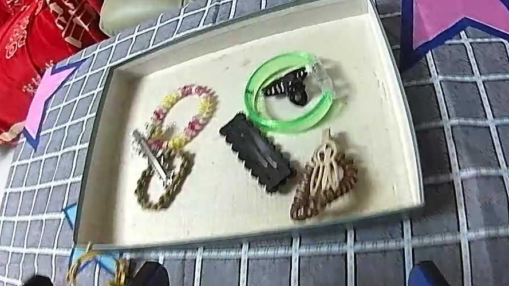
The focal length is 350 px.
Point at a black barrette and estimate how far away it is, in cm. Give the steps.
Location: (291, 83)
Endpoints: (262, 89), (305, 87)
Span in the image = √((305 - 262)² + (89 - 87)²) = 43 px
True span ≈ 3.7 cm
Distance from the camera = focal length · true span / span in the image = 350 · 3.7 / 43 = 30.1 cm
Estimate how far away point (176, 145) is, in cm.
30.7
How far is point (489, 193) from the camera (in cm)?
21.6
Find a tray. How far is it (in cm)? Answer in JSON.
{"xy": [221, 202], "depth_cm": 27.6}
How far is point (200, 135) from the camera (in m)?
0.309
